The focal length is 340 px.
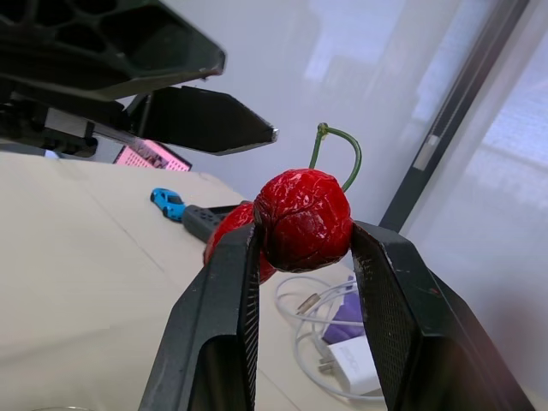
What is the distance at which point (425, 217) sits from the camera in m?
0.752

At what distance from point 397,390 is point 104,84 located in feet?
0.282

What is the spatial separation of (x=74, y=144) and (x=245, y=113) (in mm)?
63

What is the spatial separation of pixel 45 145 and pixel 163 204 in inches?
18.74

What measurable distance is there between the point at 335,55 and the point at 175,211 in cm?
58.6

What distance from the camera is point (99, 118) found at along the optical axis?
0.401 feet

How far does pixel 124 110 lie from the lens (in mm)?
134

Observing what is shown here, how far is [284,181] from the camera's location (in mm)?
101

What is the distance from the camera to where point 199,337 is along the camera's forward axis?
59mm

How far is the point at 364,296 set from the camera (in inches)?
3.44

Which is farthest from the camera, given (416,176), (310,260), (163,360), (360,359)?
(416,176)

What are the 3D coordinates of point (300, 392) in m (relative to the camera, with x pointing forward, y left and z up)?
(0.345, -0.026, -0.192)

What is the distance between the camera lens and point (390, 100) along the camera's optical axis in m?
0.787

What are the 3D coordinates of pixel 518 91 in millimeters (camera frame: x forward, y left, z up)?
(652, -479, 231)

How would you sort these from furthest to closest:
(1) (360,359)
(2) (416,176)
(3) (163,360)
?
(2) (416,176) → (1) (360,359) → (3) (163,360)

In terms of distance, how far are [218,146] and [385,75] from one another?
77.7 cm

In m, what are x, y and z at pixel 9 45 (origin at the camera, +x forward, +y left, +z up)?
(0.067, 0.054, 0.033)

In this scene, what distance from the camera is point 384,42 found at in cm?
78.9

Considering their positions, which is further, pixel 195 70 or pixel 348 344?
pixel 348 344

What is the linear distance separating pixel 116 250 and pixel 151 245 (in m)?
0.057

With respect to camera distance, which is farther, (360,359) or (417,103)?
(417,103)

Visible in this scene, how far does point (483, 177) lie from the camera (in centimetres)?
69.1
